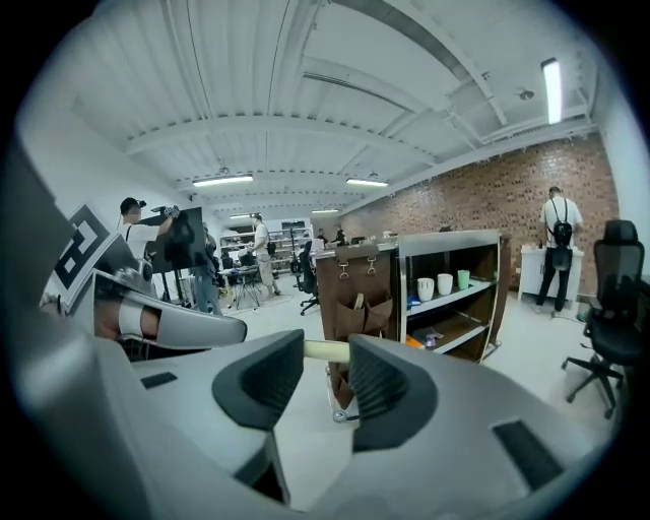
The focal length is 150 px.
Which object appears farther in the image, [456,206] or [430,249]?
[456,206]

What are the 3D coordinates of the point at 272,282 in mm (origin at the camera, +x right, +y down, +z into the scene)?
(-1166, 526, 3182)

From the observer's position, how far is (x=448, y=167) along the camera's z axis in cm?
239.1

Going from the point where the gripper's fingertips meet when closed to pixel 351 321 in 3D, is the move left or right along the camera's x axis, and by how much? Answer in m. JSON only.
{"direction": "right", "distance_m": 0.094}

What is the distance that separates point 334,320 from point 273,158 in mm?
3245

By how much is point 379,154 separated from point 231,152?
2.853 meters

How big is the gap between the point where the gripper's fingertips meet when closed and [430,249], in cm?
58.8

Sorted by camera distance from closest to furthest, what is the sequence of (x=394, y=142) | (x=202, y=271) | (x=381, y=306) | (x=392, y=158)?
1. (x=381, y=306)
2. (x=202, y=271)
3. (x=394, y=142)
4. (x=392, y=158)

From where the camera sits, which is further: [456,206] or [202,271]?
[456,206]

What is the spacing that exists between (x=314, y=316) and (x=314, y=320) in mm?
121

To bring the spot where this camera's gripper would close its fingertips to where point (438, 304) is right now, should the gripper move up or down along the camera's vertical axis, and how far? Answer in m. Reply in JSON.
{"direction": "down", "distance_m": 0.153}

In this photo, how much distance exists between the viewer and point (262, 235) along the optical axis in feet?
9.538

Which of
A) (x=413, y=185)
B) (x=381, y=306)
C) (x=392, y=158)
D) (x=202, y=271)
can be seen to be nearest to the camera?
(x=381, y=306)

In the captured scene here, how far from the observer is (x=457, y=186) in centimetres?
230.3

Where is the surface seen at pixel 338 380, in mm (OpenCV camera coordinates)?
(55, 562, 597)

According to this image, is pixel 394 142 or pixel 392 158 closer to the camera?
pixel 394 142

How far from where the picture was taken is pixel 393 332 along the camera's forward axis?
0.575 m

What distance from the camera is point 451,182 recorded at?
240.9cm

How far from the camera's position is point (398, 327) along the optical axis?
1.810 feet

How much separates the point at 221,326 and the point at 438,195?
386.9cm

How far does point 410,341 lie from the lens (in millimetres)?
643

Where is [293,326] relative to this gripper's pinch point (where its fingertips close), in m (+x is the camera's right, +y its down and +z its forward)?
(-0.456, 0.882, 1.871)

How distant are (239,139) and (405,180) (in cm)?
377.3

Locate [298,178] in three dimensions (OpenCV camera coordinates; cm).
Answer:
(-68.4, -191.7, 338.4)

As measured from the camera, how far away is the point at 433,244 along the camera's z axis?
0.525m

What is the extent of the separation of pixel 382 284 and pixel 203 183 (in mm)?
3455

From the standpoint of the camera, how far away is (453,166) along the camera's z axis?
228.5 cm
